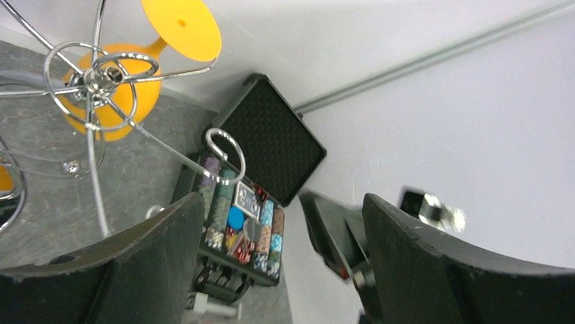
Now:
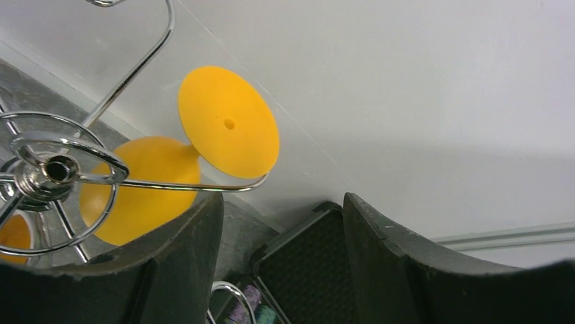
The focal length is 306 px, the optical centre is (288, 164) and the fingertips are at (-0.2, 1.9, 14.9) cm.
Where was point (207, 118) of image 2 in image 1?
[166, 21]
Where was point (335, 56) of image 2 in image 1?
out of view
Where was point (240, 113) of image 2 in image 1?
[185, 12]
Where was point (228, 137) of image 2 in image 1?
[184, 32]
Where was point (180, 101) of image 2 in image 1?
[146, 11]
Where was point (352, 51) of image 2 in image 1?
out of view
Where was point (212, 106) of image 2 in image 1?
[166, 11]
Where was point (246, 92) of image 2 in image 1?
out of view
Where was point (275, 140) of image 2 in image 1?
[215, 29]
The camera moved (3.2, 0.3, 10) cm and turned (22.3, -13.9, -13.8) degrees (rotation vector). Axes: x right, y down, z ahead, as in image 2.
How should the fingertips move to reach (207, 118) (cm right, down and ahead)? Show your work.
Match in image 1: (166, 21)
Lens distortion: small
Corrected for the turn = (166, 21) rotated by (-22.3, 13.9, 13.8) degrees = (272, 140)
Shift in x = 272 - 207 = 65 px
Pixels from centre = 272 - 288 = -16 px
Depth = (focal length × move right - pixels from centre × move ahead) / shift = (306 × 3.2 - (-16) × 10) / 65 = (979.2 - (-160)) / 65 = 1139.2 / 65 = 17.5 cm
Right of the camera = (x - centre x) × depth / focal length = (207 - 288) × 17.5 / 306 = -4.6 cm
Down from the camera = (y - centre y) × depth / focal length = (118 - 164) × 17.5 / 306 = -2.6 cm
From the fingertips = (right, down, depth) - fingertips = (-4.6, -2.6, 17.5) - (-0.2, 1.9, 14.9) = (-4.4, -4.5, 2.6) cm
Would closing now pinch that exact spot? no
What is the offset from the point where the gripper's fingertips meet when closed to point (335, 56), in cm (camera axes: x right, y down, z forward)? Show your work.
Match in image 1: out of view, so can't triangulate
Depth ≈ 36.3 cm
Right of the camera = (x - centre x) × depth / focal length = (335 - 288) × 36.3 / 306 = 5.6 cm
Down from the camera = (y - centre y) × depth / focal length = (56 - 164) × 36.3 / 306 = -12.8 cm
From the fingertips = (right, down, depth) - fingertips = (5.6, -12.8, 36.3) - (-0.2, 1.9, 14.9) = (5.8, -14.7, 21.4) cm
Would closing now pinch that exact spot? no
